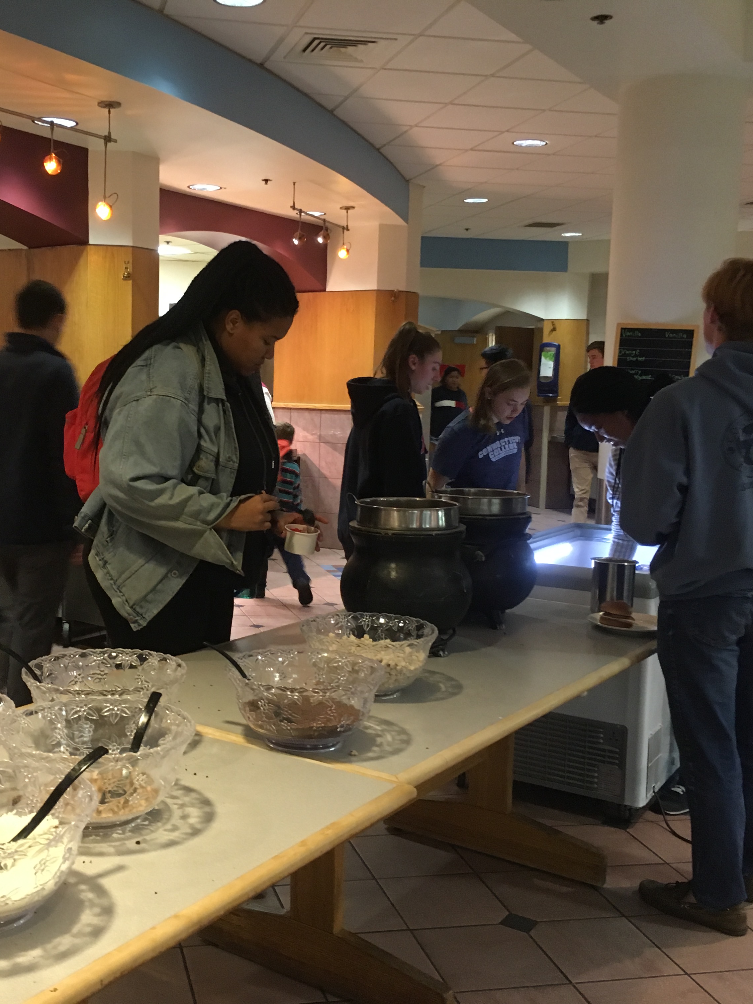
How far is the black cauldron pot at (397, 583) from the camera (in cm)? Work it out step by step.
Opposite edges: (340, 583), (471, 583)
True span ≈ 28.8 cm
Span in pixels = 471 − 340 = 131 px
Focal length ≈ 1020 px
Depth = focal length × true span / span in pixels = 1020 × 28.8 / 131 = 224.2 cm
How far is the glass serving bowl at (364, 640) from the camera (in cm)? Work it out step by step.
Opposite edges: (302, 631), (438, 632)
True span ≈ 28.1 cm
Span in pixels = √((438 − 302)² + (632 − 631)²) = 136 px
Depth = focal length × true span / span in pixels = 1020 × 28.1 / 136 = 210.8 cm
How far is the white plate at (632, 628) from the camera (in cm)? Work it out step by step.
Opposite edges: (590, 622), (657, 624)
True span ≈ 17.8 cm
Span in pixels = √((657 − 590)² + (624 − 622)²) = 67 px
Depth = focal length × true span / span in pixels = 1020 × 17.8 / 67 = 271.0 cm
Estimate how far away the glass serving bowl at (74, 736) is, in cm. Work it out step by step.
Opposite edges: (0, 739), (192, 739)
True span ≈ 27.7 cm
Span in pixels = 192 − 0 = 192 px
Depth = focal length × true span / span in pixels = 1020 × 27.7 / 192 = 147.2 cm
